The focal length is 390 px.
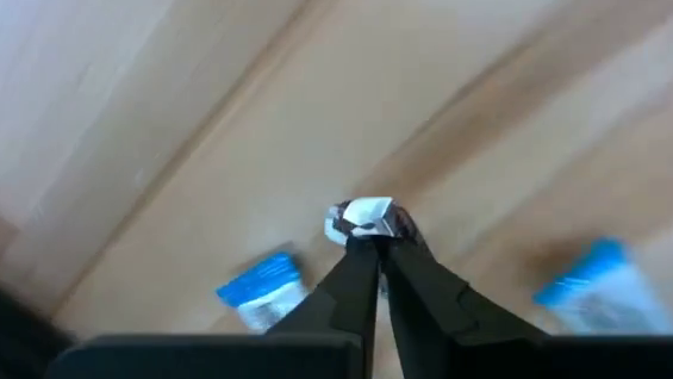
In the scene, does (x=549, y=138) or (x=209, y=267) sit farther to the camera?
(x=209, y=267)

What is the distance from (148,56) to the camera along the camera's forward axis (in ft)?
0.438

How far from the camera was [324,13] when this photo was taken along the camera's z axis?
4.84 inches

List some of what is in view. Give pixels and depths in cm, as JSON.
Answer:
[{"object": "blue-and-white candy", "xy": [265, 291], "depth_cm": 15.0}]

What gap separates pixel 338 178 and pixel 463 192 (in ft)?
0.150

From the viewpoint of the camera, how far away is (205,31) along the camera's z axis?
5.06 inches

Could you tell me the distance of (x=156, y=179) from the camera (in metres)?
0.150

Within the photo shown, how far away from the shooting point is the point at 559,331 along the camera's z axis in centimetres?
15.3

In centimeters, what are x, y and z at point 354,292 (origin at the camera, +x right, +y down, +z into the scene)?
(0.3, 1.9, 7.2)

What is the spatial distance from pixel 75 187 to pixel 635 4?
0.206 meters

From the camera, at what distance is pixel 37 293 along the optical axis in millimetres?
176

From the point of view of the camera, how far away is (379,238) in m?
0.103

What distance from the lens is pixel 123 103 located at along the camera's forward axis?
0.460 feet

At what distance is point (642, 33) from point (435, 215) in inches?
3.38

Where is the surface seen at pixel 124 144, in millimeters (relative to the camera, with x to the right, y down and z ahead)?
(-80, -17, 146)

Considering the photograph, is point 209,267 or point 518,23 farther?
point 209,267

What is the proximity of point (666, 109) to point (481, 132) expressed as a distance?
5.9 cm

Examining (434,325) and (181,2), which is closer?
(434,325)
